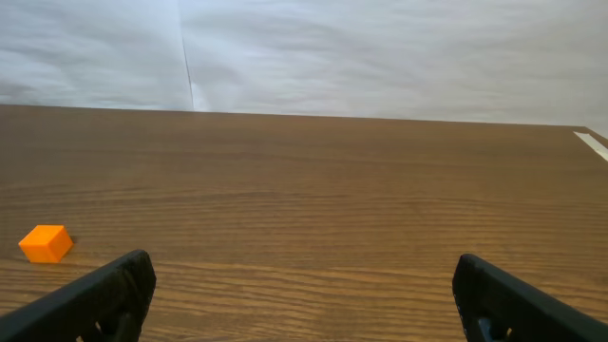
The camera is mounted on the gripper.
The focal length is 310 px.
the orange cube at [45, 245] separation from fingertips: 31.3 cm
